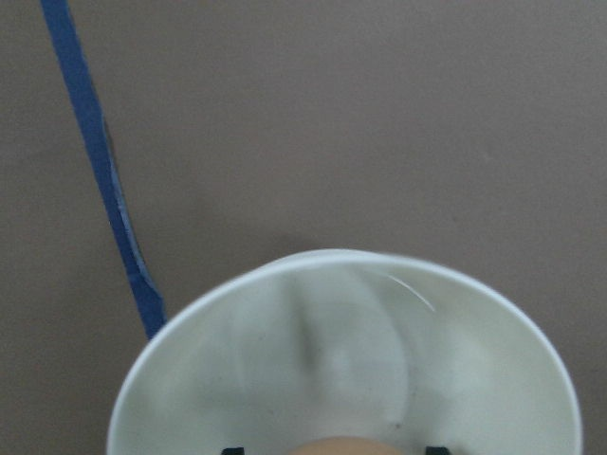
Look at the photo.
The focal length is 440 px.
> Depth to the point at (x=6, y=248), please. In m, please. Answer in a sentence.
The point at (x=6, y=248) is at a depth of 0.164 m.
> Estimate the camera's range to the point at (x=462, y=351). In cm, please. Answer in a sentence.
Looking through the camera, the point at (x=462, y=351) is about 17.2 cm away.
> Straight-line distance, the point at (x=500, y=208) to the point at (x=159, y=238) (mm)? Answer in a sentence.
The point at (x=500, y=208) and the point at (x=159, y=238) sit about 134 mm from each other.
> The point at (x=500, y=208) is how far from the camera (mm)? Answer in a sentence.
From where the picture was taken, the point at (x=500, y=208) is about 176 mm away.
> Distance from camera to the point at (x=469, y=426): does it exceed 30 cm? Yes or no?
No
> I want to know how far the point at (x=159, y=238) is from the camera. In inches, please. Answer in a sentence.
The range from the camera to the point at (x=159, y=238) is 6.6 in.
